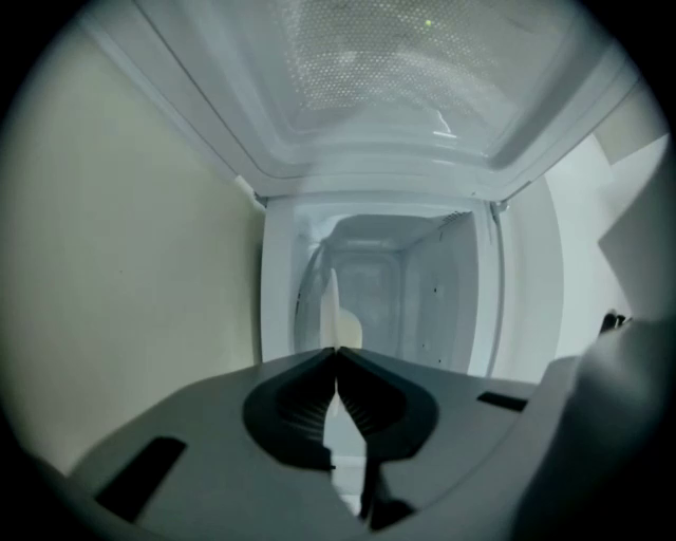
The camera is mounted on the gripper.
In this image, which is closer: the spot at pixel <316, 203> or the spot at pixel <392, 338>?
The spot at pixel <316, 203>.

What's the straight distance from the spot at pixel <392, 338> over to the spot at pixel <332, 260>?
237 mm.

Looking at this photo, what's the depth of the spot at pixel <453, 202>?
120 mm.

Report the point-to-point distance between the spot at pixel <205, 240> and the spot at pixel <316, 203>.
97 mm.

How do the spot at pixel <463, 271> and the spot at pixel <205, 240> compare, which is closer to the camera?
The spot at pixel <205, 240>.

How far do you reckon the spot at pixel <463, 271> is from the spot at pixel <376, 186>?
124 mm.

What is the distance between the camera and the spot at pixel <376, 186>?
113 mm.

